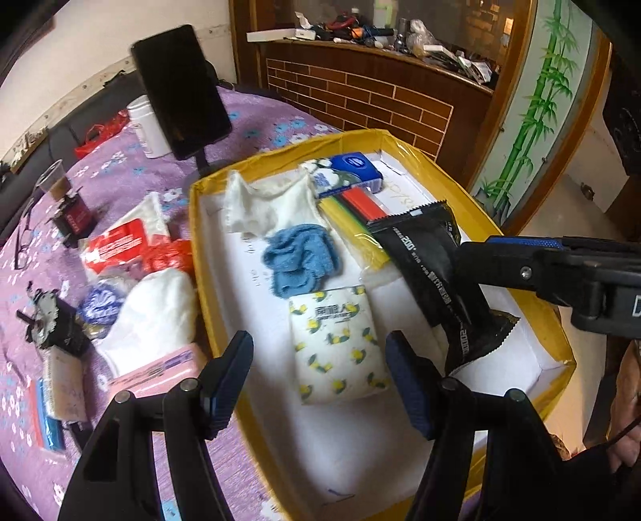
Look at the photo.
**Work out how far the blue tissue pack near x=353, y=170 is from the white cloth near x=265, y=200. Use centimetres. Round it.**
9cm.

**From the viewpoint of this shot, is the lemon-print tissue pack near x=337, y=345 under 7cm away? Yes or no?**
No.

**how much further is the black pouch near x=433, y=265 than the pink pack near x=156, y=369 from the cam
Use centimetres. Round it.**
5cm.

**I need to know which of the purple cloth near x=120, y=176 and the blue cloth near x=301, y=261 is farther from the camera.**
The purple cloth.

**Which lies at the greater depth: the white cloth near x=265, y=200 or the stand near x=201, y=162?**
The stand.

